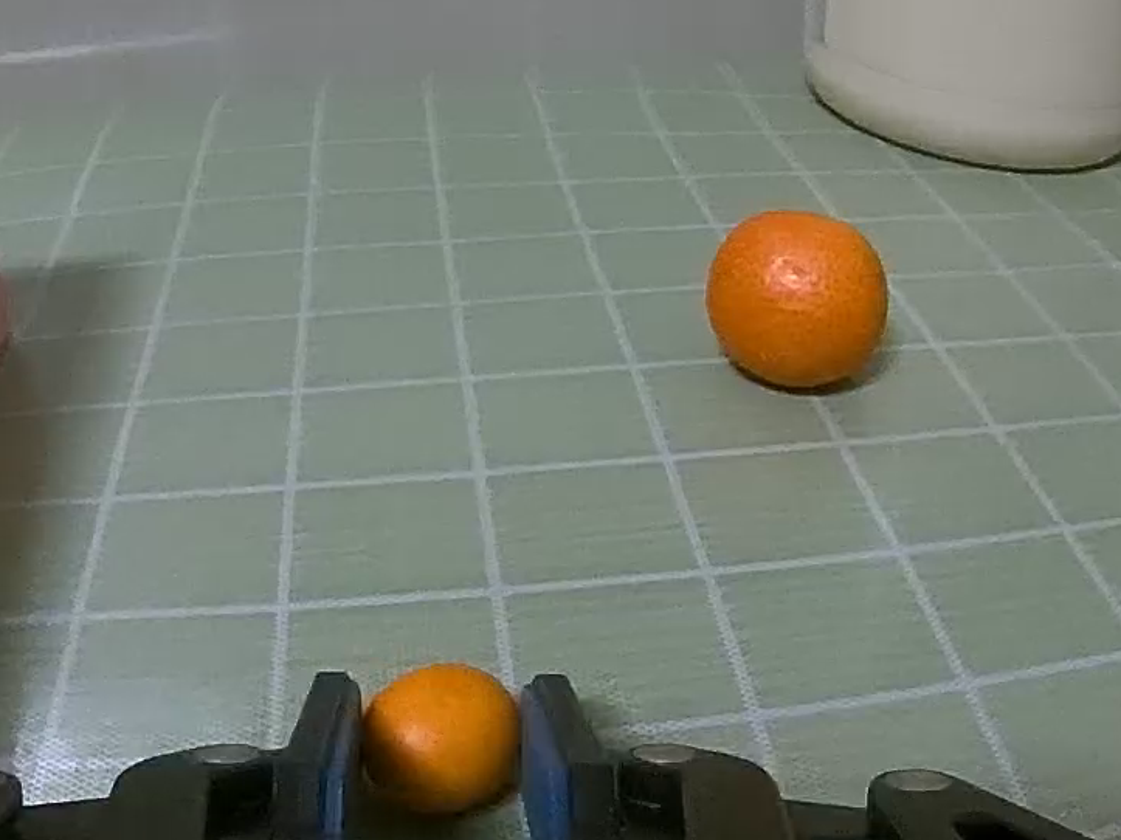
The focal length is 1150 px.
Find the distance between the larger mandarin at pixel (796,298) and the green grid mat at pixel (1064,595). About 79 mm, straight-line.
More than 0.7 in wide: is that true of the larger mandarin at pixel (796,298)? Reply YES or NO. YES
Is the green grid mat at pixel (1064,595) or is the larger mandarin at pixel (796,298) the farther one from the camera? The larger mandarin is further away.
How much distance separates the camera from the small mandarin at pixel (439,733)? 143 mm or so.
